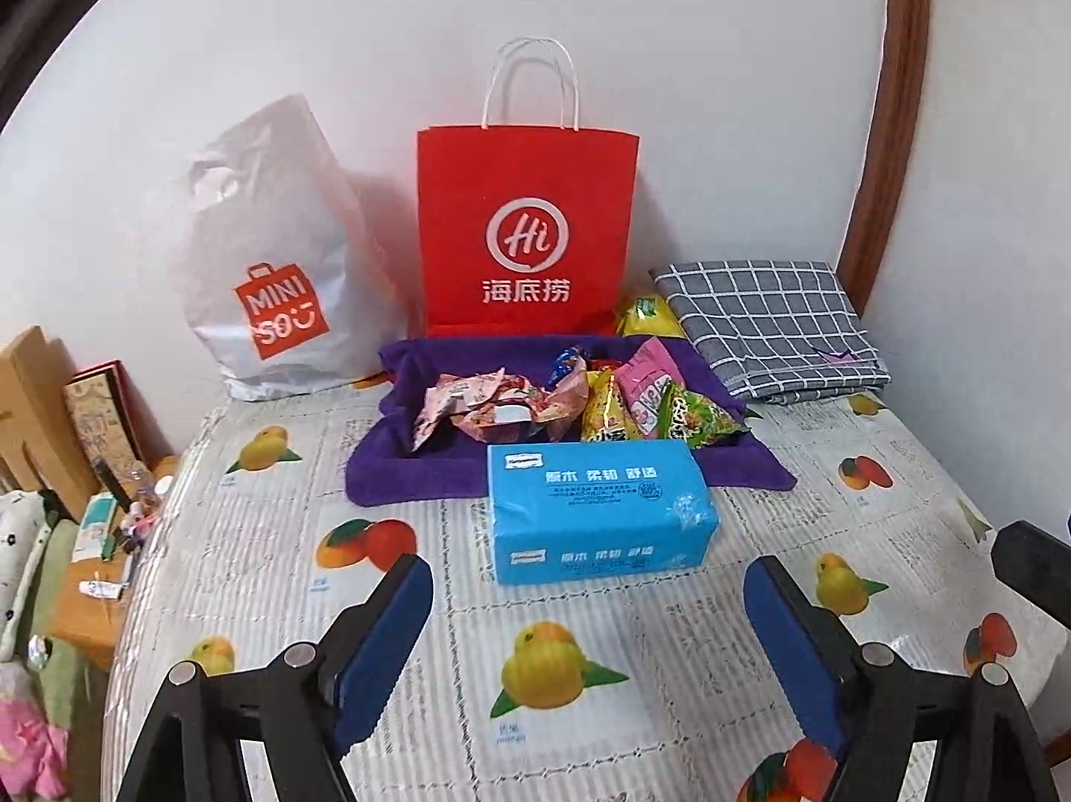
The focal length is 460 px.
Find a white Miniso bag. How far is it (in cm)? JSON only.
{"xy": [288, 292], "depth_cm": 37.2}
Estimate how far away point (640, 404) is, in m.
0.422
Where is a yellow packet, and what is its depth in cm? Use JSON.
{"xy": [643, 316], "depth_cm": 56.3}
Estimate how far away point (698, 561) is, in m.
0.331
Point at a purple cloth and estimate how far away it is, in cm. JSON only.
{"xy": [449, 467], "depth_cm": 34.8}
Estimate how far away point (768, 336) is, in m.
0.576
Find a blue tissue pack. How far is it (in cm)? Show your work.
Pixel: (577, 511)
Endpoints: (490, 514), (714, 507)
Apparent size = sqrt((714 - 490)^2 + (514 - 507)^2) = 224 px
Real size ≈ 15.3 cm
Distance = focal length * real size / apparent size = 460 * 15.3 / 224 = 31.4 cm
